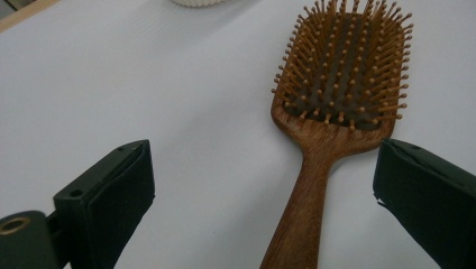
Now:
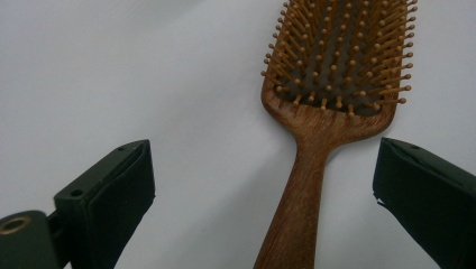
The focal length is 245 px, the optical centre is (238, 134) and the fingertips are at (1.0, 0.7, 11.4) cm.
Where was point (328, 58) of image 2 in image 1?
[331, 78]
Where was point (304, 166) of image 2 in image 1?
[309, 174]
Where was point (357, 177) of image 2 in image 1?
[359, 187]
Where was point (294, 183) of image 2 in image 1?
[300, 189]
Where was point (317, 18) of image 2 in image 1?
[321, 44]
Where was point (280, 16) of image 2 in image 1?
[289, 42]
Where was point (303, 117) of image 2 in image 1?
[309, 130]
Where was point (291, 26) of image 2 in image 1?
[298, 50]
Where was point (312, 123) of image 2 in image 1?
[317, 136]
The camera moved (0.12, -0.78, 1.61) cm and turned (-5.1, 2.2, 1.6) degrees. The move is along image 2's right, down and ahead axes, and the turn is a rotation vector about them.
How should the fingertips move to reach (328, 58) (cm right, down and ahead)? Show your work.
Match in image 1: (331, 78)
Lens distortion: small
Corrected for the turn = (331, 78) rotated by (5.1, -2.2, -1.6) degrees = (321, 53)
Disparity in x = 321 - 328 = -7 px, too small to triangulate
Depth by eye ≈ 15.1 cm
Right of the camera = (x - centre x) × depth / focal length = (328 - 238) × 15.1 / 245 = 5.5 cm
Down from the camera = (y - centre y) × depth / focal length = (58 - 134) × 15.1 / 245 = -4.7 cm
Offset = (right, down, depth) - fingertips = (5.5, -4.7, 15.1) - (1.0, 0.7, 11.4) = (4.5, -5.4, 3.7) cm
Between the fingers? no
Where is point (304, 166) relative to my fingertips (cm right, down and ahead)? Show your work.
Match in image 1: (309, 174)
Lens distortion: small
Corrected for the turn = (309, 174) rotated by (5.1, -2.2, -1.6) degrees = (299, 150)
Disparity in y = 150 - 166 = -16 px
Pixels from centre = 150 - 134 = 16 px
Depth = (focal length × move down - pixels from centre × move ahead) / disparity = (245 × (-0.78) - 16 × 1.61) / (-16) = (-191.1 - 25.76) / (-16) = -216.86 / (-16) = 13.6 cm
Right of the camera = (x - centre x) × depth / focal length = (304 - 238) × 13.6 / 245 = 3.7 cm
Down from the camera = (y - centre y) × depth / focal length = (166 - 134) × 13.6 / 245 = 1.8 cm
Offset = (right, down, depth) - fingertips = (3.7, 1.8, 13.6) - (1.0, 0.7, 11.4) = (2.7, 1.1, 2.2) cm
Between the fingers? no
